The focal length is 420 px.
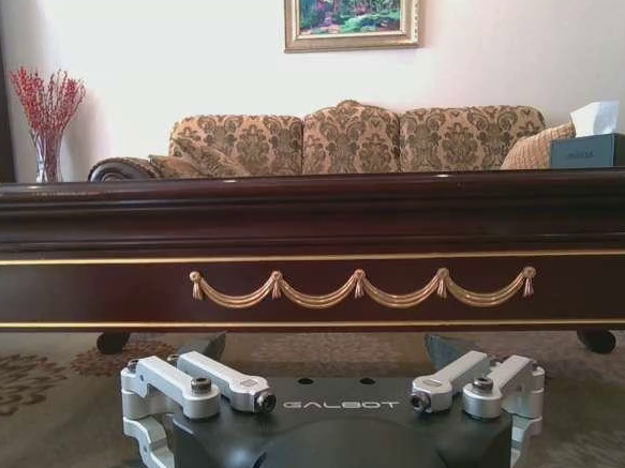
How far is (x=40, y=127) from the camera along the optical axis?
2394 mm

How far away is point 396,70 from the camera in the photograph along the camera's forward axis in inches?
96.13

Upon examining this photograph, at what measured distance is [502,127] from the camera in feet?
7.014

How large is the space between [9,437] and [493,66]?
2.661 meters

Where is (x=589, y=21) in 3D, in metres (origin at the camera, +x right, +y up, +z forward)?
(1.535, 1.179, 2.357)

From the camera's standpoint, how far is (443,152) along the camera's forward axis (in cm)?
214.3

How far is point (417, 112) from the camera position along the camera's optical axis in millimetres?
2223

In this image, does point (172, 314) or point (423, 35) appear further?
point (423, 35)

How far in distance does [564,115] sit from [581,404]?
1.982 m

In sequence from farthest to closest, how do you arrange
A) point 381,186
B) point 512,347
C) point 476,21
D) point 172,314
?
1. point 476,21
2. point 512,347
3. point 172,314
4. point 381,186

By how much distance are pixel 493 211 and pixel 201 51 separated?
2.409 metres

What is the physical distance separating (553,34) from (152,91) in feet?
7.652

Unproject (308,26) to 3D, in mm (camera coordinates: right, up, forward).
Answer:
(-25, 1208, 2450)

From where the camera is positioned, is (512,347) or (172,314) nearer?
(172,314)

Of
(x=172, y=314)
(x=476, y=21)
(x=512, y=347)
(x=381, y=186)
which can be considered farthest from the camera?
(x=476, y=21)

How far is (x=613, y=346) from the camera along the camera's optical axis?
48.09 inches

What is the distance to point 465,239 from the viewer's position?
520mm

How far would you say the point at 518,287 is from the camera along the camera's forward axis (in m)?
0.528

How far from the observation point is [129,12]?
8.167 ft

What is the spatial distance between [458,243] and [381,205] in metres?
0.109

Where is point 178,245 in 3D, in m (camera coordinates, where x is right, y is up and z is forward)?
(-0.174, -0.015, 0.543)

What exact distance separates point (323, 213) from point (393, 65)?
218.7 cm

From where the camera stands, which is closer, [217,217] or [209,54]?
[217,217]
